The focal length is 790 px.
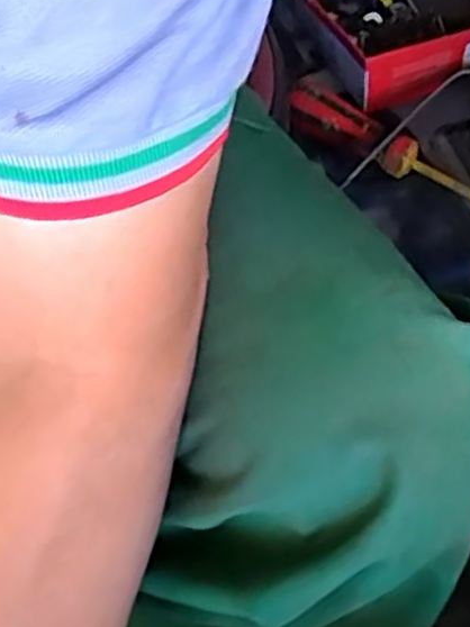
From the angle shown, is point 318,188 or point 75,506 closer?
point 75,506

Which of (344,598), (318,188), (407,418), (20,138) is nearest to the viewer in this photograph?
(20,138)

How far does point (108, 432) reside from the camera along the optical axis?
0.792 feet

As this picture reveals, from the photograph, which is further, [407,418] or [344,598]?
[344,598]

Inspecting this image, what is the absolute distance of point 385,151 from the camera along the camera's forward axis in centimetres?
52.3

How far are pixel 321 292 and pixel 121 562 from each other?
107mm

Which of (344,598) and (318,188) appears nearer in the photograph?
(344,598)

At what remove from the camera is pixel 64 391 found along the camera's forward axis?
0.777ft

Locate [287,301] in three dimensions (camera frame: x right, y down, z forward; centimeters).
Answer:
(1.7, -0.4, 25.0)

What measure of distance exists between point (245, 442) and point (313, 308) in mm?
46

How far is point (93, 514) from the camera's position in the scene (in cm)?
24.6

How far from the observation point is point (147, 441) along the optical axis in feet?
0.822

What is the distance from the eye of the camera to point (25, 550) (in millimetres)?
243

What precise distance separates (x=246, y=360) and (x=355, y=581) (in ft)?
0.257

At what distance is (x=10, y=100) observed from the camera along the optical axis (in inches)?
7.41

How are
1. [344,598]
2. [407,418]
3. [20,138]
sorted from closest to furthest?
[20,138], [407,418], [344,598]

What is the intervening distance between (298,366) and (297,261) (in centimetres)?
3.9

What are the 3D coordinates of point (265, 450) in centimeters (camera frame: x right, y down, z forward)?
(1.0, 4.2, 24.1)

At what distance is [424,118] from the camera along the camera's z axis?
1.842ft

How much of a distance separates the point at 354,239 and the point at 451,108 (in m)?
0.342

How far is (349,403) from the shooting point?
0.762 feet

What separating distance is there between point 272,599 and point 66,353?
10.0 centimetres

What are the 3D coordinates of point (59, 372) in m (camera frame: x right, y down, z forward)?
(-0.049, 0.017, 0.236)
